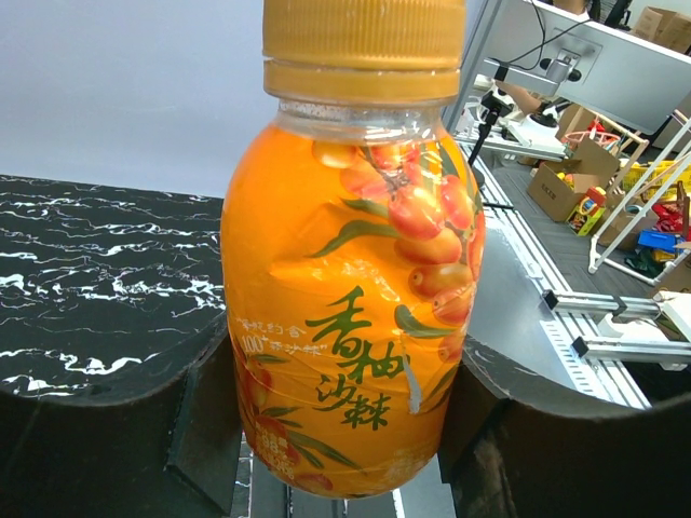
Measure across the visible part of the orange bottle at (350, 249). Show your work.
Physical size: about 5.6 cm
Edges: (221, 249), (483, 249)
Size in the image = 483 - 221 = 262 px
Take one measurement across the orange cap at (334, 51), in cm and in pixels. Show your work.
Physical size: about 3.7 cm
Edges: (263, 51), (461, 51)
Size in the image = 461 - 263 = 198 px
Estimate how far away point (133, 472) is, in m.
0.062
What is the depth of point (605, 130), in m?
2.938
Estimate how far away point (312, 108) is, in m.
0.077
